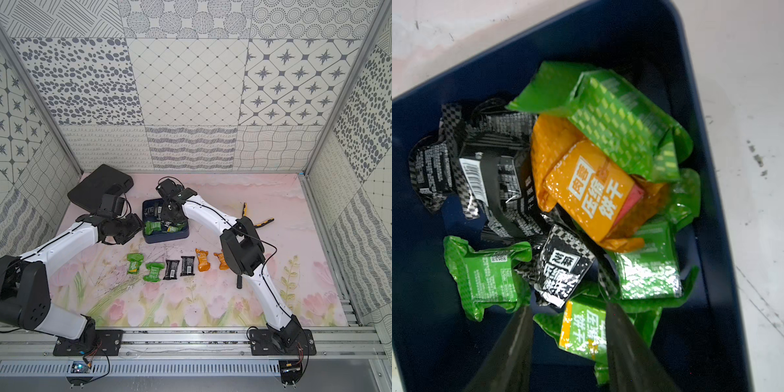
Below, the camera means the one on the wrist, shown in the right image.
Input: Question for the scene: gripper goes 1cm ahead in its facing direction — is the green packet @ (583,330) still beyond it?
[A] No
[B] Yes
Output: [B]
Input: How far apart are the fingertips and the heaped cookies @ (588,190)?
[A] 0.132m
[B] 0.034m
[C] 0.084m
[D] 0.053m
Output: [D]
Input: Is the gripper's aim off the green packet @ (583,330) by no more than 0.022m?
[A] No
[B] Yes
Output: [A]
